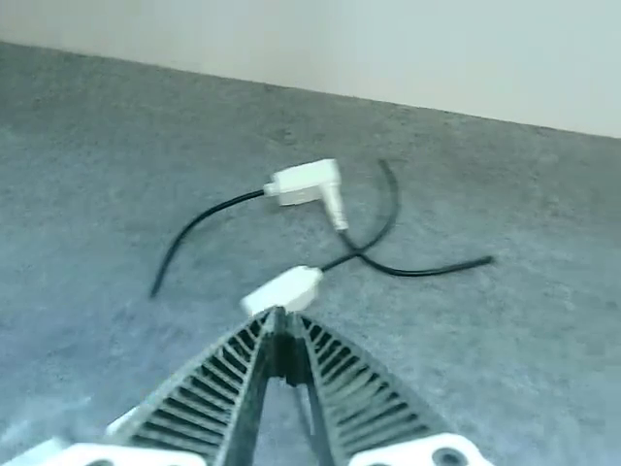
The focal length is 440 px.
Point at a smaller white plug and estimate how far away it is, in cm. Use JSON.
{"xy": [282, 288], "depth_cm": 29.9}
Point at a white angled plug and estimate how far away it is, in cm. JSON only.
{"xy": [303, 184], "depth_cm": 35.0}
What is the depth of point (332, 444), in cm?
7.9
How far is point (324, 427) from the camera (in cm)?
8.4
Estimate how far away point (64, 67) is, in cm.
48.0
